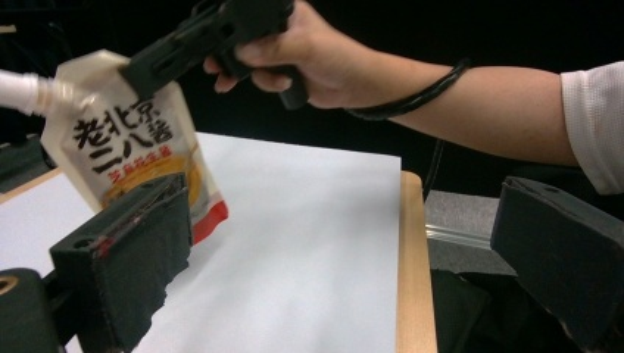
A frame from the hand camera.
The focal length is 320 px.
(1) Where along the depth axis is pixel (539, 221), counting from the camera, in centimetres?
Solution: 7.6
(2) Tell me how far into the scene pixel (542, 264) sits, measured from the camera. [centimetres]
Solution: 7.6
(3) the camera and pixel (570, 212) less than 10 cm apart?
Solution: Yes
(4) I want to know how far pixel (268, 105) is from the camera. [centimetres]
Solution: 127.4
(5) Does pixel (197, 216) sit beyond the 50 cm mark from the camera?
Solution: No
